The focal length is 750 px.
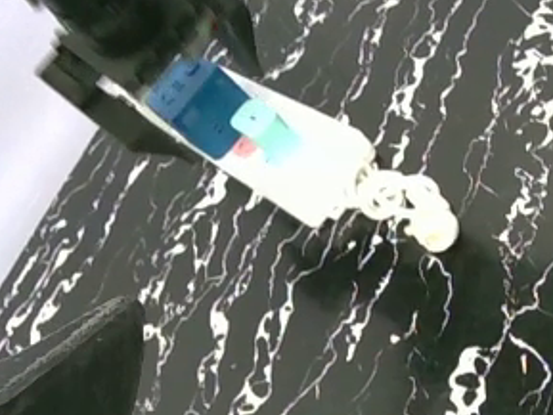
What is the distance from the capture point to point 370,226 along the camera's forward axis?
0.549 m

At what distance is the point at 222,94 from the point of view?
62.2 cm

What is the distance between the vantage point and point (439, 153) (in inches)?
21.54

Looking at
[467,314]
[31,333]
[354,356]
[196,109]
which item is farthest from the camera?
[31,333]

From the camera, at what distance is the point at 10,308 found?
767mm

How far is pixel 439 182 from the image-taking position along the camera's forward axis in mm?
532

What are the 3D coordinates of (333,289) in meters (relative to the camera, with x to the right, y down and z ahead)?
(0.042, 0.059, 0.535)

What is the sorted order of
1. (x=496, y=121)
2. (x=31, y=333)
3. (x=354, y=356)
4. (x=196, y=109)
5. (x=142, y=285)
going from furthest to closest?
(x=31, y=333) > (x=142, y=285) > (x=196, y=109) > (x=496, y=121) > (x=354, y=356)

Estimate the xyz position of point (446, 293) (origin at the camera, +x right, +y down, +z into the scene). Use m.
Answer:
(0.111, 0.056, 0.477)

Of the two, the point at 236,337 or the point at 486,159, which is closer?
the point at 486,159

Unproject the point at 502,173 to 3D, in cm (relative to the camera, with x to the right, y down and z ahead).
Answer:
(15.6, -2.4, 50.4)

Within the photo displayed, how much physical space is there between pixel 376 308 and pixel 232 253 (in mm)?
158

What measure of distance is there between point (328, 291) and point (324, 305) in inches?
0.41

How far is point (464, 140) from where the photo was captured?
540 millimetres

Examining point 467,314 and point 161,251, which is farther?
point 161,251

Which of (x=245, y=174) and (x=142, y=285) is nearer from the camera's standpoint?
(x=245, y=174)

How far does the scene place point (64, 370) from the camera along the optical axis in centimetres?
11.5

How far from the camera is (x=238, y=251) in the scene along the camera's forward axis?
61.7cm

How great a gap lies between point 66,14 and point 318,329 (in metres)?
0.261

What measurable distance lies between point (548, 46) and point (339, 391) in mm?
294

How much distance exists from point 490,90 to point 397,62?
0.346 ft

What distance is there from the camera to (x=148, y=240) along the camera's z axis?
27.46 inches

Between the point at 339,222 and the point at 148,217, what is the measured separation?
0.223m
